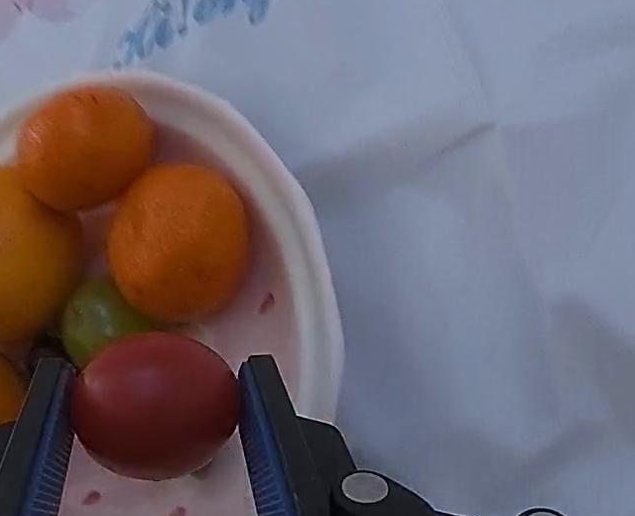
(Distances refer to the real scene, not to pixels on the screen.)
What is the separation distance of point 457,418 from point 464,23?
0.109 metres

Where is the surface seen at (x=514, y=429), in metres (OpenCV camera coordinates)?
(0.053, 0.044, 0.149)

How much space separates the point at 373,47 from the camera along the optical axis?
17.7cm

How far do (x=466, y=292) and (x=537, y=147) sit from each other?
4.3cm

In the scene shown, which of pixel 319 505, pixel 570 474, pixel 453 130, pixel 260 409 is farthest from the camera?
pixel 453 130

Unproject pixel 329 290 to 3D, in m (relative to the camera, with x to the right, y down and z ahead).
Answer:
(0.003, 0.008, 0.151)

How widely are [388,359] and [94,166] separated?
100 millimetres

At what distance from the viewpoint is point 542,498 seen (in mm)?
145

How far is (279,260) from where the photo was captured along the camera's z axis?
0.551 feet

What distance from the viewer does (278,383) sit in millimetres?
110

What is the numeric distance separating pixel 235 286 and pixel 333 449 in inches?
3.27

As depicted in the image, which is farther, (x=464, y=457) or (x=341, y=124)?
(x=341, y=124)

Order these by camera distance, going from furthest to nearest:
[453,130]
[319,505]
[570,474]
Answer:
1. [453,130]
2. [570,474]
3. [319,505]

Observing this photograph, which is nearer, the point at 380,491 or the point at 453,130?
the point at 380,491

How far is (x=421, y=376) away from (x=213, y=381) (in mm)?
66

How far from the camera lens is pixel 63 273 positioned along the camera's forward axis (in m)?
0.181

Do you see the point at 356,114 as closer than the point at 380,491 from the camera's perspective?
No

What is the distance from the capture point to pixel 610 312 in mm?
145

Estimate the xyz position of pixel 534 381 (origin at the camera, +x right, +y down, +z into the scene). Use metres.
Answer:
(0.057, 0.031, 0.149)

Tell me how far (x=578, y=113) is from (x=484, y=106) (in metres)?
0.027

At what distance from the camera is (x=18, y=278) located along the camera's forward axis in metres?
0.171

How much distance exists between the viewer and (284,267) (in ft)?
0.547

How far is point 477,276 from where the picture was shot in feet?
0.516
